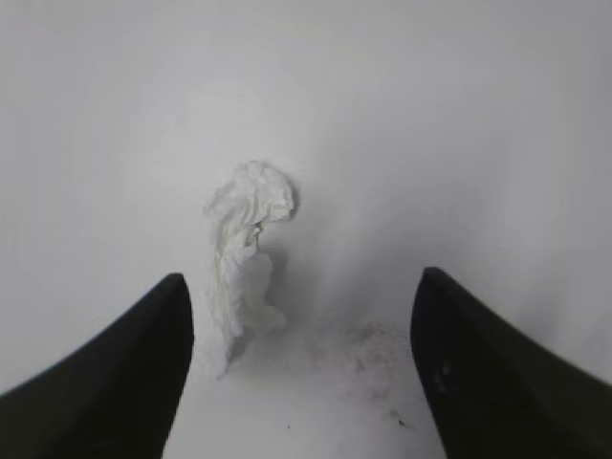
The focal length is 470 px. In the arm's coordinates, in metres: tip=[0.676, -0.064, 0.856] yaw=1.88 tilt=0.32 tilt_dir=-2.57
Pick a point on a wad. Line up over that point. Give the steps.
Wad: pixel (244, 248)
Going straight down, the gripper lands at: (315, 250)
Error right in the image ≈ -0.029 m
Error up in the image ≈ 0.000 m
Image right, in the arm's axes = (cos(yaw), sin(yaw)) = (cos(1.88), sin(1.88)) = (-0.304, 0.953)
Image up, in the arm's axes = (-sin(yaw), cos(yaw)) = (-0.953, -0.304)
Move = error right × image right + error up × image up = -0.029 × (-0.304, 0.953) + 0.000 × (-0.953, -0.304) = (0.009, -0.028) m
Target = tip + move = (0.676, -0.064) + (0.009, -0.028) = (0.685, -0.092) m
Length of the move = √(0.009² + (-0.028)²) = 0.029 m
Already lined up (within 0.02 m)? 0.029 ≥ 0.02, so no
